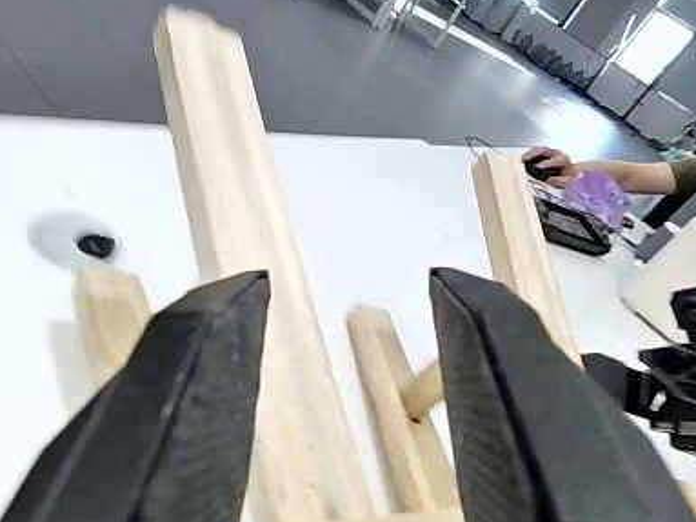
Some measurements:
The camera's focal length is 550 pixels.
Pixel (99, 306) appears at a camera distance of 33 cm.
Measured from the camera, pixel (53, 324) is 31 cm away.
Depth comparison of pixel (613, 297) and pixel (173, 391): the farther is pixel (613, 297).
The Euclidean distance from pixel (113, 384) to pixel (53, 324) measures 28 cm.
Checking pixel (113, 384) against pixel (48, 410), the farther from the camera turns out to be pixel (48, 410).
